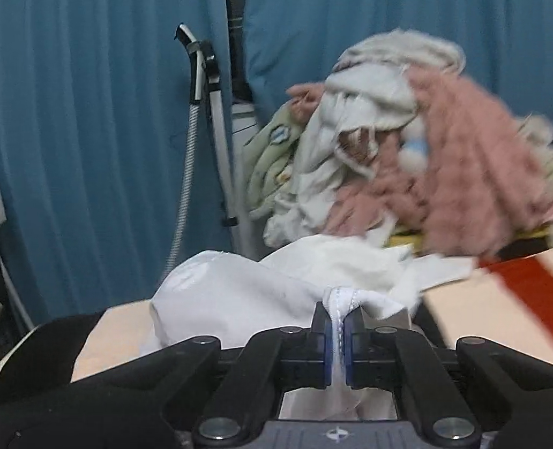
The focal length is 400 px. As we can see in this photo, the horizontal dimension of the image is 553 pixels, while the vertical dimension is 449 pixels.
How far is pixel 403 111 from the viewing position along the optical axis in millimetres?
1031

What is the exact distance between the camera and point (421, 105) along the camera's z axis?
1023 mm

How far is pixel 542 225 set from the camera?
39.59 inches

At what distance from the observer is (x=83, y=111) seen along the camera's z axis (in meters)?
1.393

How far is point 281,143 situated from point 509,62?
1.041 metres

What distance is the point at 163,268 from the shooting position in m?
1.595

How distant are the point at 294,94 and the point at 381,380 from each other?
125.7cm

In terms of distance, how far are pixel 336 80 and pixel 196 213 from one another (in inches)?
28.24

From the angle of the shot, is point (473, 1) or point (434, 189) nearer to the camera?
point (434, 189)

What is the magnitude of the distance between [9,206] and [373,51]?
154.0cm

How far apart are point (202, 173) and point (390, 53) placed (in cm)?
77.4

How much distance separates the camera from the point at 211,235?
4.998ft

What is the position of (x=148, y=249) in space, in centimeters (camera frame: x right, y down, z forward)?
(-52.3, 10.1, 157.3)

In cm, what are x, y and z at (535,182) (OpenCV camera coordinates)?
(77.3, -12.6, 101.7)

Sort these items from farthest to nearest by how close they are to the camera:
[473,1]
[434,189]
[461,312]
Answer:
1. [473,1]
2. [434,189]
3. [461,312]

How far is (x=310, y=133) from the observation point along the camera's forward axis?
1144 mm

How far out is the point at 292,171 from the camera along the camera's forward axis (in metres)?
1.263

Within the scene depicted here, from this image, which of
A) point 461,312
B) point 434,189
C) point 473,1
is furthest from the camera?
point 473,1

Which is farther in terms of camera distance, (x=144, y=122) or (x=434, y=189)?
(x=144, y=122)

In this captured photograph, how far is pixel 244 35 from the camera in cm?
128.1

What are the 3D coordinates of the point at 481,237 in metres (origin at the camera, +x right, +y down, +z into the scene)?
(0.544, 0.038, 0.967)

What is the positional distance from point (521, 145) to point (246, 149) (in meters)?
0.904

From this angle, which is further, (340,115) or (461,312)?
(340,115)
